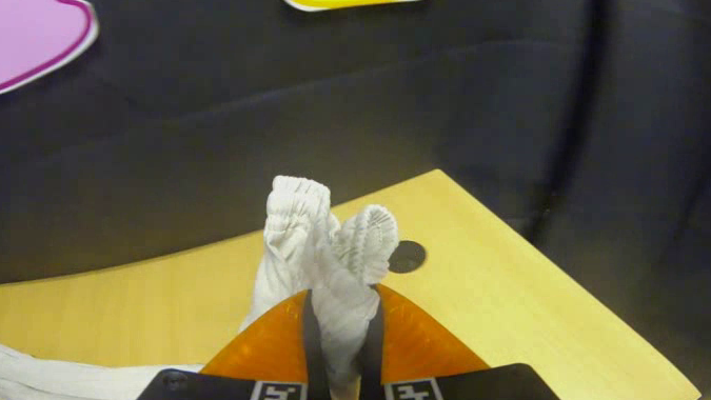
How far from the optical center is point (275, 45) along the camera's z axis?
31.8 centimetres

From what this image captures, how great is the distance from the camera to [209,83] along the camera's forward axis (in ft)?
1.051

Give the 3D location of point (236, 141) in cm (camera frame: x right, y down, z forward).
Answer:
(-15.5, -8.3, 41.1)

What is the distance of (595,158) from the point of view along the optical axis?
578 mm

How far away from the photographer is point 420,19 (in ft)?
1.223

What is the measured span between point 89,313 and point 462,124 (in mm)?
791

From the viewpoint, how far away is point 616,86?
0.489 meters

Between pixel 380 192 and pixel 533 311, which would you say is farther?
pixel 380 192

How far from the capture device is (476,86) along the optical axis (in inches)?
20.41

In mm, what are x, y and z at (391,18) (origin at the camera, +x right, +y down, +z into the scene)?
(48, -249, 354)

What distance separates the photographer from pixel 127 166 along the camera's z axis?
0.362 meters

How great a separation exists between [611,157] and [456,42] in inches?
17.09

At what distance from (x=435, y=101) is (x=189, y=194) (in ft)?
1.358

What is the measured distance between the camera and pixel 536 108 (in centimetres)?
61.5

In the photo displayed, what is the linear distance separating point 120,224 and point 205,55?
1.114ft

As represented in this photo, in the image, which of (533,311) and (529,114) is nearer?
(533,311)

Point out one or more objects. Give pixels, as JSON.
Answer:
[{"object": "trousers", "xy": [331, 253]}]

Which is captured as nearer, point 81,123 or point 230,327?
point 81,123
